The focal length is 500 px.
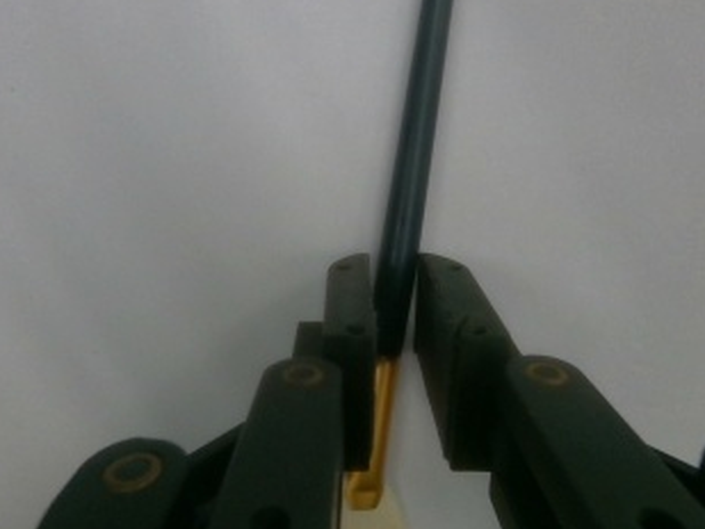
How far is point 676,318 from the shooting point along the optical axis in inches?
4.42

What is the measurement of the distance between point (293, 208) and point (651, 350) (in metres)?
0.087

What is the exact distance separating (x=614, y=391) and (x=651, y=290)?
0.024 meters

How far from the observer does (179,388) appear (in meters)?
0.114

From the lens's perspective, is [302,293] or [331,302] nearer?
[331,302]

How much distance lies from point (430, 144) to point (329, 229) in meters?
0.028

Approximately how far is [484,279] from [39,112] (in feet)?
0.342

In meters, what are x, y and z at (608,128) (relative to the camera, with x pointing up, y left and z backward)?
(0.030, -0.056, -0.108)

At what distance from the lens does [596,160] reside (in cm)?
10.8

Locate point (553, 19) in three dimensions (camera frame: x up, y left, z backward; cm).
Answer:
(5.2, -4.3, -10.5)

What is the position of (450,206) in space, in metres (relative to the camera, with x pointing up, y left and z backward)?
(0.013, -0.022, -0.109)

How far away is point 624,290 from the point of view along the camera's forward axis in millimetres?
112

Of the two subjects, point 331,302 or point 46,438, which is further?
point 46,438

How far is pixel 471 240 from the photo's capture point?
11.0 cm

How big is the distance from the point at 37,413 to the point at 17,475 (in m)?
0.016

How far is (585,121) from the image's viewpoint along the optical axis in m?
0.108

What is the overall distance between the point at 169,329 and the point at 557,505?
0.089 metres

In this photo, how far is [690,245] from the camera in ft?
0.363

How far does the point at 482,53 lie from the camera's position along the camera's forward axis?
0.347 ft

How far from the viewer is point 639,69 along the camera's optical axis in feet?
0.349

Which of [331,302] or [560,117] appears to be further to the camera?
[560,117]
